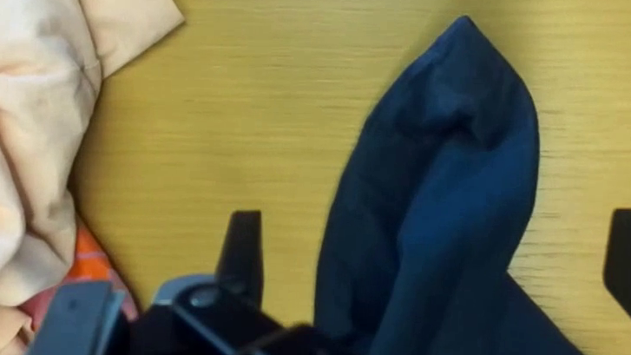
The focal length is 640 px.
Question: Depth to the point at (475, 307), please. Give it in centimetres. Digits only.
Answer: 27.4

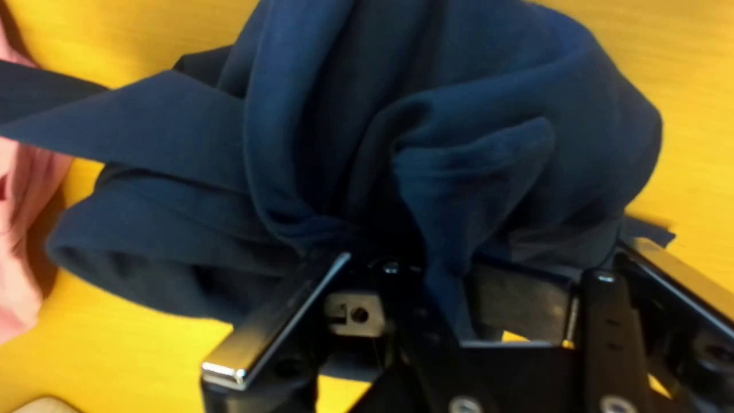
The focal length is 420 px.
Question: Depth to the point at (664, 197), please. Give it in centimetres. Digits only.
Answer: 20.9

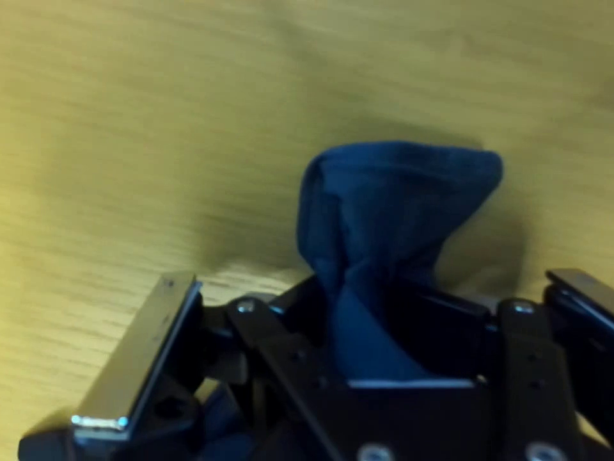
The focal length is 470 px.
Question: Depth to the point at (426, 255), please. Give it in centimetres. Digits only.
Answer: 15.2

